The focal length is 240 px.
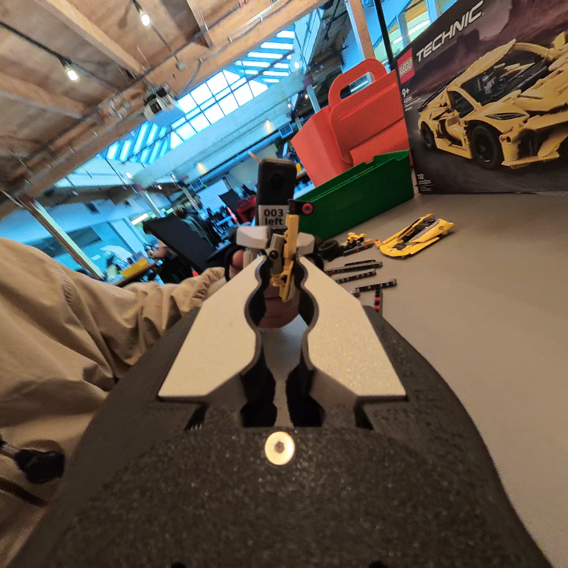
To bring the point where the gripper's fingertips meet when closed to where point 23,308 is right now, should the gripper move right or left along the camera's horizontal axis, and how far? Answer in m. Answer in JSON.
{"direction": "left", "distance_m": 0.351}

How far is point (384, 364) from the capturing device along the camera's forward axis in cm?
7.2

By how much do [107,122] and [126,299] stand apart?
5.49m

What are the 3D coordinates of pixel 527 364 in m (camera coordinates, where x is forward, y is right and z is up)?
(0.166, 0.170, -0.056)

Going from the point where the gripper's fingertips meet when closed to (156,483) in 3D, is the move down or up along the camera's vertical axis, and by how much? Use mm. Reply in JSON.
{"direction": "down", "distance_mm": 53}

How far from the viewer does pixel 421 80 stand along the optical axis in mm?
410

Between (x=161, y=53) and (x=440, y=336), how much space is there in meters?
5.80

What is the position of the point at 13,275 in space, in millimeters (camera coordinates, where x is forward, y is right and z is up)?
(324, -367, 12)

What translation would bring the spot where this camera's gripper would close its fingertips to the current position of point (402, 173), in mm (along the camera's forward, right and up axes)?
(366, 258, 225)

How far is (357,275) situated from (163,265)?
3.67 meters

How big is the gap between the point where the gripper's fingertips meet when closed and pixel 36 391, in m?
0.36

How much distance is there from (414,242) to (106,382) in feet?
1.70

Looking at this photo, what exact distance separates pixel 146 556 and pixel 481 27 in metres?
0.53

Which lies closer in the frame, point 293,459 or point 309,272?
point 293,459

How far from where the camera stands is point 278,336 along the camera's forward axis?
0.34 meters

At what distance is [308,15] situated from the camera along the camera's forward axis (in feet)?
15.63

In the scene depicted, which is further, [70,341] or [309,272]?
[70,341]

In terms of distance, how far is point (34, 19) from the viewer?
2585 mm

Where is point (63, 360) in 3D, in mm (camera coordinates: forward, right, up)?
(320, -296, -103)

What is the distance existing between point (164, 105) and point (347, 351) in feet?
17.24

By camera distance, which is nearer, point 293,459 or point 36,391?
point 293,459

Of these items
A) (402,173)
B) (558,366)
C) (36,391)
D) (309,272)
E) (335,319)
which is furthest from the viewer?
(402,173)

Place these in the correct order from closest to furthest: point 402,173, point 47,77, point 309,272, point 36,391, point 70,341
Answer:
point 309,272 < point 36,391 < point 70,341 < point 402,173 < point 47,77

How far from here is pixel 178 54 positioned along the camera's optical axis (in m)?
4.00

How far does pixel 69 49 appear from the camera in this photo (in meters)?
3.09

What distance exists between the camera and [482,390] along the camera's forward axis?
0.546 ft

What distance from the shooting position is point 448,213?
406 mm
